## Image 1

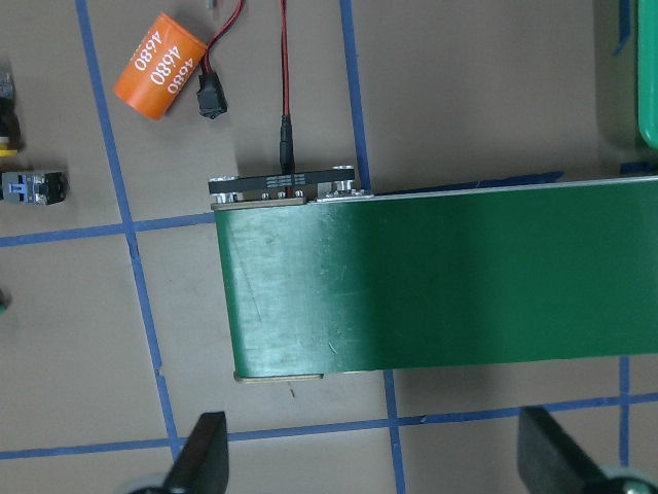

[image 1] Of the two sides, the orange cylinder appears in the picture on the left.
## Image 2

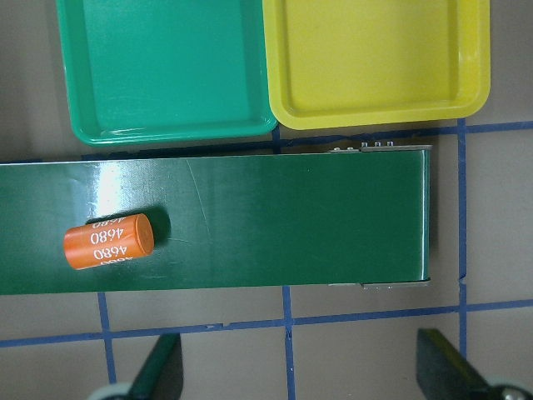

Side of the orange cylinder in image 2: left.
